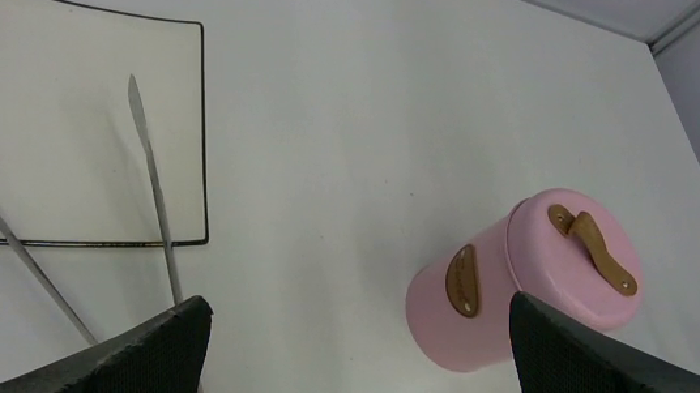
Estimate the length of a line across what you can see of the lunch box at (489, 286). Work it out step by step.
Actual span ≈ 18.9 cm
Edge pixels: (405, 311), (632, 245)
Apparent span = sqrt((632 - 405)^2 + (311 - 245)^2) = 236 px
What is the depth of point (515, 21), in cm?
73.7
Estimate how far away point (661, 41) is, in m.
0.918
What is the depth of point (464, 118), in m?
0.600
